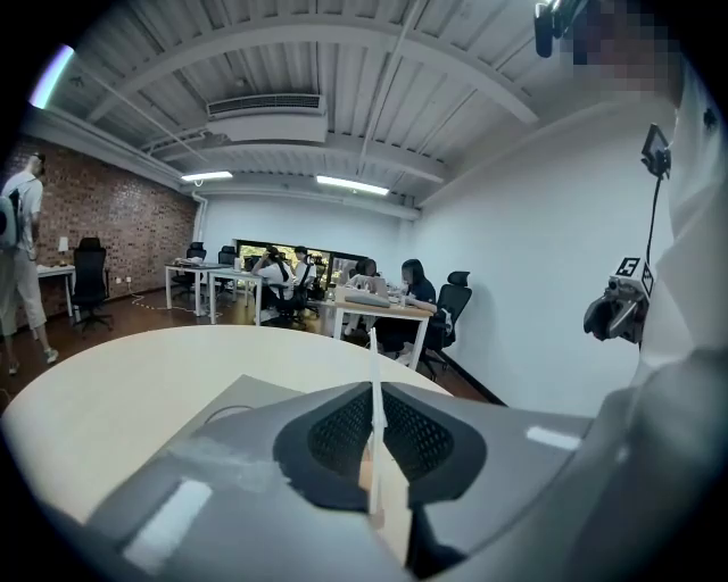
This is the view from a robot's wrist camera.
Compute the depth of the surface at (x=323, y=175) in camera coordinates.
About 2141 mm from the camera.
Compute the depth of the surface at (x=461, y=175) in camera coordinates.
About 1798 mm from the camera.
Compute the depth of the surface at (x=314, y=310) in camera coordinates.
About 3276 mm from the camera.
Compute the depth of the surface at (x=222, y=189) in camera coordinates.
About 2506 mm from the camera.
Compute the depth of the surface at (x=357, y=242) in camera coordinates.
About 3721 mm from the camera.
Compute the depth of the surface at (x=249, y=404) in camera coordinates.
About 173 mm from the camera.
